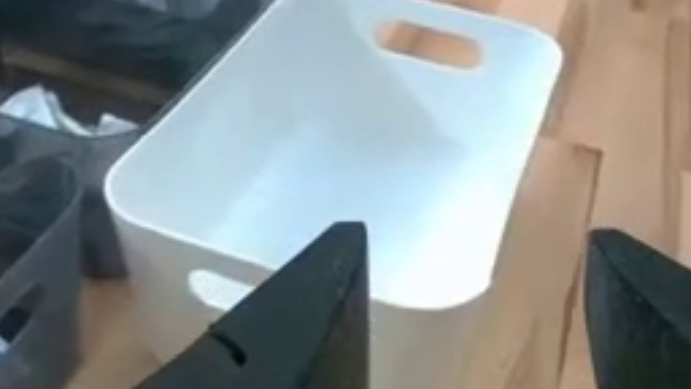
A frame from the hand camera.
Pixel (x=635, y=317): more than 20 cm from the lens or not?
Nope.
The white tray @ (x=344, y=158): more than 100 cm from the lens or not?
Nope.
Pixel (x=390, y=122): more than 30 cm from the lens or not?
Yep.
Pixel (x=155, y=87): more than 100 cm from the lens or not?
Nope.
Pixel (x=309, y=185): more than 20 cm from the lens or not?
Yep.
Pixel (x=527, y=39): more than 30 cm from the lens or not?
Yep.
